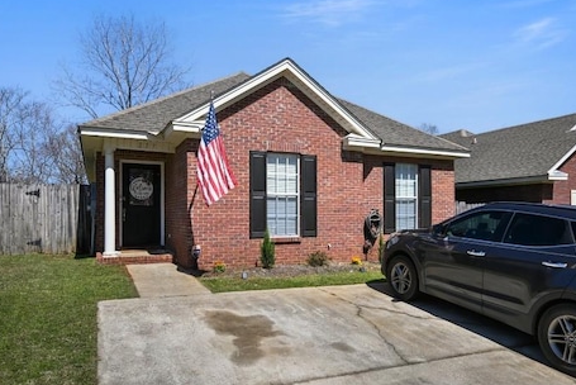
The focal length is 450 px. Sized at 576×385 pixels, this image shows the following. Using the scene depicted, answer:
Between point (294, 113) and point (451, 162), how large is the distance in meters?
5.96

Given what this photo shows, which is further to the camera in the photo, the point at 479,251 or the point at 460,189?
the point at 460,189

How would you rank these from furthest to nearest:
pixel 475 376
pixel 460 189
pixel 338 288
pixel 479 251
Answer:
pixel 460 189 → pixel 338 288 → pixel 479 251 → pixel 475 376

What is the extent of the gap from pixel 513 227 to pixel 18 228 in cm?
1232

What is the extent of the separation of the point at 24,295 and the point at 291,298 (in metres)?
4.14

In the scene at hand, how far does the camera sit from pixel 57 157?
39552 millimetres

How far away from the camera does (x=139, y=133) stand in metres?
10.9

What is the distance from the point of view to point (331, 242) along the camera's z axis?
11.0 m

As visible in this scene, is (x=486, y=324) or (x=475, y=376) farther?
(x=486, y=324)

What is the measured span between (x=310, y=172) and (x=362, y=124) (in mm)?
1832

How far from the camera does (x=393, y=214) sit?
42.0ft

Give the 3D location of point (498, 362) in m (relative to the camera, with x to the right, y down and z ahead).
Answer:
(2.32, 1.88, 4.73)

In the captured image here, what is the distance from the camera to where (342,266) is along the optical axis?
35.6ft

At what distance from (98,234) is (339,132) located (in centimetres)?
698

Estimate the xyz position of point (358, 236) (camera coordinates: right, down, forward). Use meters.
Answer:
(1.85, 1.13, 11.52)

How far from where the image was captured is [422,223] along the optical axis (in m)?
13.2

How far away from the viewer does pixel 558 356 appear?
14.9ft

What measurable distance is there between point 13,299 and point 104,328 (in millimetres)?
2261

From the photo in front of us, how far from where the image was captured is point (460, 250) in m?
6.03

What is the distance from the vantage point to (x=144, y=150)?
11.5 m

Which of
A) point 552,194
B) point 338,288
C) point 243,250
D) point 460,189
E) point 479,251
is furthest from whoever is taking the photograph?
point 460,189

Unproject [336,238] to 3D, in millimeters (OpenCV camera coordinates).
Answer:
(1208, 1149, 11095)
